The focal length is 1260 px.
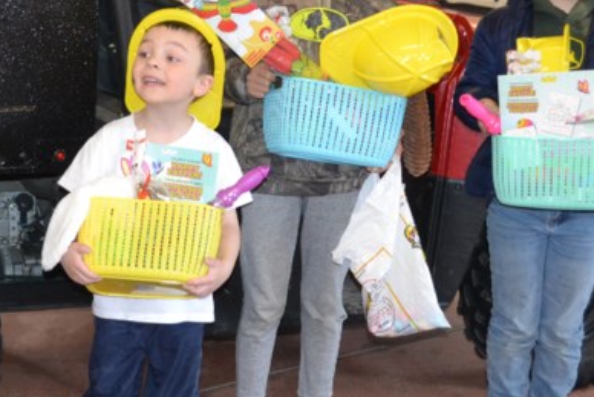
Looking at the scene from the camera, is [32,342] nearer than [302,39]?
No

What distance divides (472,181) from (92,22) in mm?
1229

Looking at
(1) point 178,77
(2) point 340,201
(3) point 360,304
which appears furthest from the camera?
(3) point 360,304

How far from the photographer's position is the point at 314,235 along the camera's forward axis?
362 cm

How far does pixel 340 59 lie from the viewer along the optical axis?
338 cm

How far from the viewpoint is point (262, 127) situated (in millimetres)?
3520

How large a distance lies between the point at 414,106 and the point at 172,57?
3.20 feet

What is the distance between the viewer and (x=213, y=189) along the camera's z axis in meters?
3.12

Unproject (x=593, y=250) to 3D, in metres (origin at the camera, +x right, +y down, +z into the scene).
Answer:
(0.83, 0.14, 3.72)

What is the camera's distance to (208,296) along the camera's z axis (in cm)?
320

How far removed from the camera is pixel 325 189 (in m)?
3.57

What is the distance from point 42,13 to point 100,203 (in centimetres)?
66

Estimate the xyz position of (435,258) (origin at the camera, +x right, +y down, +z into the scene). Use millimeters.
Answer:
(450, 193, 4244)

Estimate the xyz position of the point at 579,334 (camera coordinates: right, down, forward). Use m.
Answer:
(0.82, 0.39, 3.85)

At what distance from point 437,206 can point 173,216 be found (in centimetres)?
149

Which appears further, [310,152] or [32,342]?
[32,342]

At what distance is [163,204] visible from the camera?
9.70 feet

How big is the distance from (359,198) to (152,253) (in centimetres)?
84

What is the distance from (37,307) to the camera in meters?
3.78

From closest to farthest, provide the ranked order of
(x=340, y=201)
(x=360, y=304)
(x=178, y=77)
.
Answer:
1. (x=178, y=77)
2. (x=340, y=201)
3. (x=360, y=304)

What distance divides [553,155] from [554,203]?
0.13 metres

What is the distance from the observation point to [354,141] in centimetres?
341

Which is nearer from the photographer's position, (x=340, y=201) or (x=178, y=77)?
(x=178, y=77)
